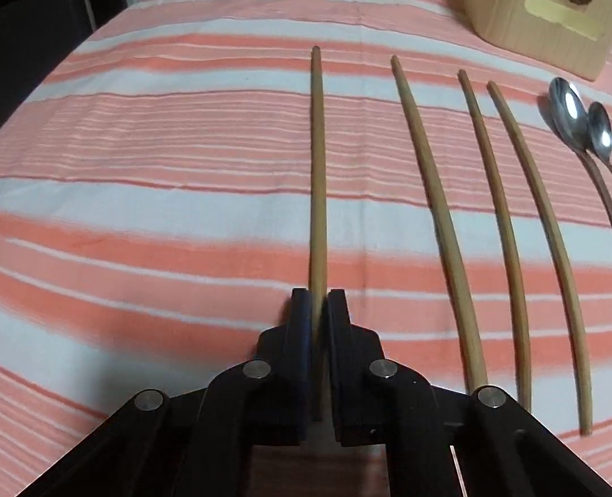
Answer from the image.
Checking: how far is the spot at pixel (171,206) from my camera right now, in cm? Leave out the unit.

15.2

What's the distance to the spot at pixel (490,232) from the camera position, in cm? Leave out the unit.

14.7

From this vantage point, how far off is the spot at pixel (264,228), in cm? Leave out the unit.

14.7

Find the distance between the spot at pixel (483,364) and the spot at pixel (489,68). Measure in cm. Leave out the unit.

24.0

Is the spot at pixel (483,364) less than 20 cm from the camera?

yes

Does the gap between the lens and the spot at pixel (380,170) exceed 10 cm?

yes

